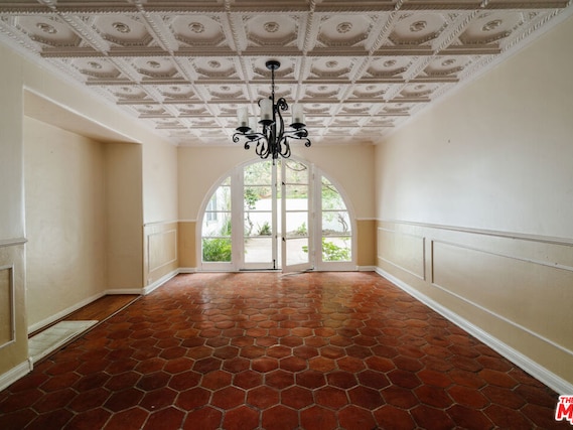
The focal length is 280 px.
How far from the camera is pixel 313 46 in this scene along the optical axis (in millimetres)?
2391

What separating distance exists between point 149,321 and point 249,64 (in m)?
3.09

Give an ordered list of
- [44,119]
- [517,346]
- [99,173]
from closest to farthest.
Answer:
1. [517,346]
2. [44,119]
3. [99,173]

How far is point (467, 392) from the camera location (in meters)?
2.05

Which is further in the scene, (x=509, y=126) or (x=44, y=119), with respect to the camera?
(x=44, y=119)

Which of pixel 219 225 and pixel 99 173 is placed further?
pixel 219 225

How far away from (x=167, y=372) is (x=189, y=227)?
3.79m

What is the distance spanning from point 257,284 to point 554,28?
14.9 feet

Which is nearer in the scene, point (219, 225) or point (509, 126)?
point (509, 126)

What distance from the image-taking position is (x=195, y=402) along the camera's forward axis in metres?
1.93

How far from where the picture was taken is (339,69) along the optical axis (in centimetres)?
285

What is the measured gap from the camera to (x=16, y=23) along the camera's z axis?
1.99m

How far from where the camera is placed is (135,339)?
2858 millimetres

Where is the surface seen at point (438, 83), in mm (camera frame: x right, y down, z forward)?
(1654, -1439, 3055)

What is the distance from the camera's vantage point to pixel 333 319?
11.0 feet

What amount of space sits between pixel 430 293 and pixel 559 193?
212 centimetres

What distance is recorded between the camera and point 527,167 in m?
2.32

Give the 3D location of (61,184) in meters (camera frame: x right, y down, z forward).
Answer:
(-2.88, -0.39, 3.50)

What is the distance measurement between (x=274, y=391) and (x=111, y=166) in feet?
13.1

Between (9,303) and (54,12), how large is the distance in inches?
87.0

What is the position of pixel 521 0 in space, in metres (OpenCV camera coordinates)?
(1.57, -1.44, 1.89)

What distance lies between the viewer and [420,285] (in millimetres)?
4054

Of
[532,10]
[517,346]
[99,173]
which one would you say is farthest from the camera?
[99,173]
